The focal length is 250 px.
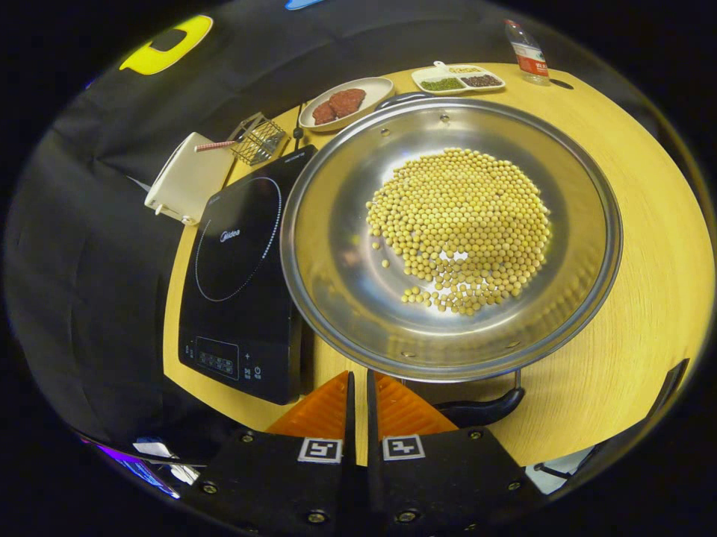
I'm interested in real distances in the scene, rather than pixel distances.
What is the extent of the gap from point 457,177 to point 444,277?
0.113 meters

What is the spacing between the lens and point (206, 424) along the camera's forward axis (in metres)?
0.688

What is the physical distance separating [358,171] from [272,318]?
0.636 feet

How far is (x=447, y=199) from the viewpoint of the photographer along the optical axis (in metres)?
0.203

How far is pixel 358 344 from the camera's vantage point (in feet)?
0.514

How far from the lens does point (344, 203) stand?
23.6 cm

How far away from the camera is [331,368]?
0.230 meters

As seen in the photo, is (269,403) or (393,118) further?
(269,403)

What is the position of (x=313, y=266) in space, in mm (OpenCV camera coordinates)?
(-39, -2, 201)

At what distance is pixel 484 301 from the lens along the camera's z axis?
16.5cm

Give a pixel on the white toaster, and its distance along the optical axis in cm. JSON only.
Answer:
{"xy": [182, 178], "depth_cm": 36.3}

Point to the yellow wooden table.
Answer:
(653, 245)

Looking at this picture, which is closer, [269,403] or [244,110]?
[269,403]

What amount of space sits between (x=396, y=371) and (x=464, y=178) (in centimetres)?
19.9

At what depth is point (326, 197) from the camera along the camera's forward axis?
0.228 metres

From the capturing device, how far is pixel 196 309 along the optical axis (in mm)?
297

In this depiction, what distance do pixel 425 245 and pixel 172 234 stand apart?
0.946 m

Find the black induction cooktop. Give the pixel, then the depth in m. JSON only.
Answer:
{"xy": [241, 277], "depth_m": 0.263}

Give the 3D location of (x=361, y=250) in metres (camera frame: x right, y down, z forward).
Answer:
(0.003, -0.019, 0.226)

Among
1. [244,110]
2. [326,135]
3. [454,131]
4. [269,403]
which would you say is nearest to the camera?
[454,131]
